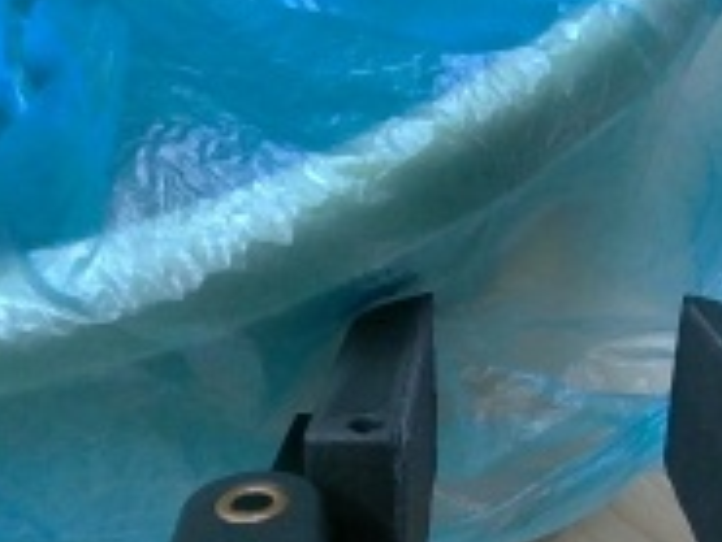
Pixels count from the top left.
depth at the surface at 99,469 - 10.0 centimeters
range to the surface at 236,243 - 8.3 centimeters
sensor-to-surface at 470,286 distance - 10.4 centimeters
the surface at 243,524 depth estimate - 6.6 centimeters
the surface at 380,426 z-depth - 7.2 centimeters
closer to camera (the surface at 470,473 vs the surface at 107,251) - The surface at 107,251
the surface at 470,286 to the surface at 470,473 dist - 4.1 centimeters
